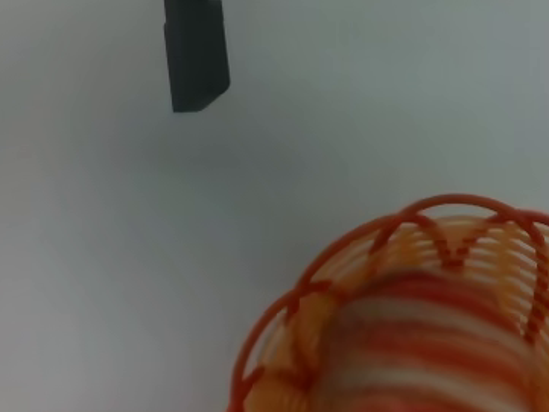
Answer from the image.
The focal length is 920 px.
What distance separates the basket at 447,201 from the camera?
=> ~12.2 in.
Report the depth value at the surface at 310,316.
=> ~10.3 in.
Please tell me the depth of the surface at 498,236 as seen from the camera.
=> ~10.8 in.
